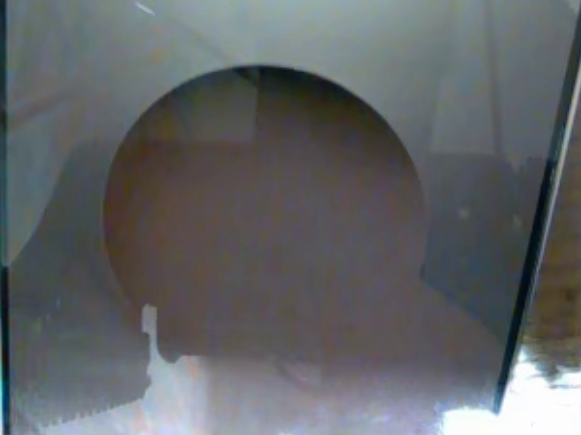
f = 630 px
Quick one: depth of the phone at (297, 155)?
Roughly 87 millimeters.
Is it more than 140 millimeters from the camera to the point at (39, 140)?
No.
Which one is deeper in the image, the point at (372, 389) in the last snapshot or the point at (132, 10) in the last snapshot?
The point at (372, 389) in the last snapshot.
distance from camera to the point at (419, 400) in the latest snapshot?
Roughly 100 millimeters.
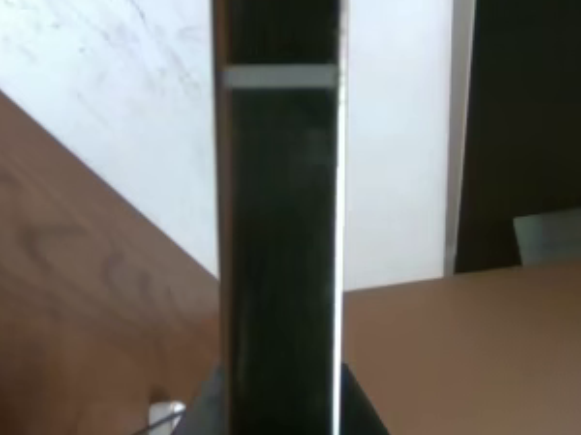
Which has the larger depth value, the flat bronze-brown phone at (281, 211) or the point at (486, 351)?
The point at (486, 351).
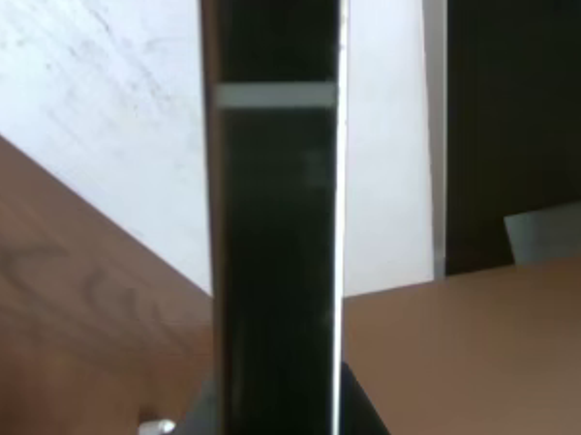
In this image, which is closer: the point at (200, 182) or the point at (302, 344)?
The point at (302, 344).
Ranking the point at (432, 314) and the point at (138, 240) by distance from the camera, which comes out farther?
The point at (432, 314).
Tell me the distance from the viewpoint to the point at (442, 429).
Roughly 1006 millimeters.
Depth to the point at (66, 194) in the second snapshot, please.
Roughly 588 millimeters.
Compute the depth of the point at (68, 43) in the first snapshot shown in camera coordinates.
Roughly 81 millimeters.
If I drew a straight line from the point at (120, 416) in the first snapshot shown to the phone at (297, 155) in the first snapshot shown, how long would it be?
Roughly 51 millimeters.
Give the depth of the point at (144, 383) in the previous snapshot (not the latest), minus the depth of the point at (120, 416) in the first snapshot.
599 millimeters.
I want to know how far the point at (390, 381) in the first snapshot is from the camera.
Roughly 99 millimeters.
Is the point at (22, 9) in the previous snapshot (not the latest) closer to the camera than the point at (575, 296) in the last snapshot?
Yes.
